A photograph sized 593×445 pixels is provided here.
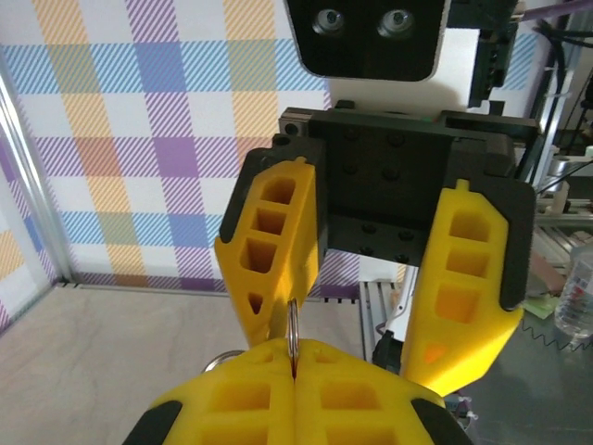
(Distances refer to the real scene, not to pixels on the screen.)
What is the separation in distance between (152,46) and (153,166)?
23.6 cm

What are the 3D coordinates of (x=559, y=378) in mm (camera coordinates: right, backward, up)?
(448, -602, -259)

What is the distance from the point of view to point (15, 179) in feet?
2.545

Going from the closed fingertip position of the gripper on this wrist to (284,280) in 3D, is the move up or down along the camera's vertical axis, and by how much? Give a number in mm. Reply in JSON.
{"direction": "up", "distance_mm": 18}

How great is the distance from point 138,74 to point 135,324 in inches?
19.42

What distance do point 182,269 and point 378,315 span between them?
475mm

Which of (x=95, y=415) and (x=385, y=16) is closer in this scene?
(x=385, y=16)

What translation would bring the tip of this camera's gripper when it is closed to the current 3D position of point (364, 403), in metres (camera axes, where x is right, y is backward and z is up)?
(0.014, 0.021, 0.000)

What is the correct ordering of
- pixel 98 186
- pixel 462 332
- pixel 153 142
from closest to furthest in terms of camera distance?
1. pixel 462 332
2. pixel 153 142
3. pixel 98 186

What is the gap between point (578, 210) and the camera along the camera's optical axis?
1.114 metres

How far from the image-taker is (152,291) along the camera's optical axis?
0.836 m

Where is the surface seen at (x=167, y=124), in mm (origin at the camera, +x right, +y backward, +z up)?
(-250, -730, 199)

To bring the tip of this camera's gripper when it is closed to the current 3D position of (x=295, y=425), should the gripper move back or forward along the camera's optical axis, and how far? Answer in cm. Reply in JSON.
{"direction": "back", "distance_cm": 3.3}

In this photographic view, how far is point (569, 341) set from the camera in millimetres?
664

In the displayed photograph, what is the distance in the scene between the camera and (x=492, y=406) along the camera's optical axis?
55.9 centimetres

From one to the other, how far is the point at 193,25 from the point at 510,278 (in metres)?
0.693

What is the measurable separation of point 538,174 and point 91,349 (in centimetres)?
89.4

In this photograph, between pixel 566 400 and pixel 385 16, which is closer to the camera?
pixel 385 16

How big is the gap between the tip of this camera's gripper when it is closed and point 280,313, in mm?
20

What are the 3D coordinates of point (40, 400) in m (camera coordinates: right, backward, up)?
(-0.410, -0.588, -0.288)

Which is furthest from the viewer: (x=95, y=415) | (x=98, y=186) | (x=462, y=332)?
(x=98, y=186)

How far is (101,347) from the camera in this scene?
686 mm

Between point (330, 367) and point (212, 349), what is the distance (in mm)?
655

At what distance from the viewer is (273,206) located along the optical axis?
0.119m

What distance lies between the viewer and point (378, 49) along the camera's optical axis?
0.113 meters

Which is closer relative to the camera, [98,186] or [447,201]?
[447,201]

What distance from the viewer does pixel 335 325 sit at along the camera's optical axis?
726 mm
